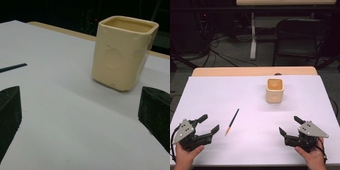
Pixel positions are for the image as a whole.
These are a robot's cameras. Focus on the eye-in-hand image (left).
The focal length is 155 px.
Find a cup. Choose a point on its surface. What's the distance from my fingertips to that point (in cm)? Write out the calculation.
Where the fingertips would meet: pixel (78, 93), depth: about 11.2 cm
Cup: pixel (124, 52), depth: about 23.2 cm
Forward = object depth - fingertip depth = 23.2 - 11.2 = 12.0 cm
Right of the fingertips: about 8.0 cm
Down from the fingertips: about -5.6 cm
Distance = sqrt(forward^2 + right^2 + down^2) = sqrt(12.0^2 + 8.0^2 + (-5.6)^2) = 15.5 cm
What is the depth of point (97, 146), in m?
0.193
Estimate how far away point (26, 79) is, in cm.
30.5
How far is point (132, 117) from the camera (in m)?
0.233
